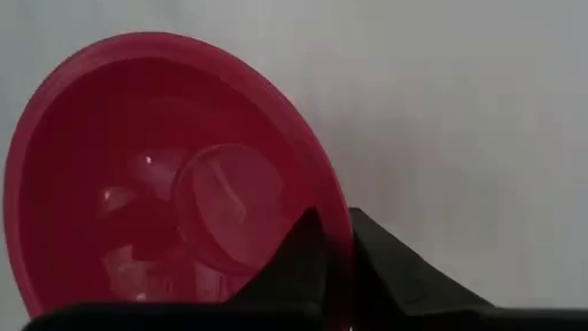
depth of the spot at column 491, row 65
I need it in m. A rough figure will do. 0.16 metres
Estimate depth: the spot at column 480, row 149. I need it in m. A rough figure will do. 0.16 metres
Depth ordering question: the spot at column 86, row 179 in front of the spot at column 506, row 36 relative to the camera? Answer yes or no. Yes
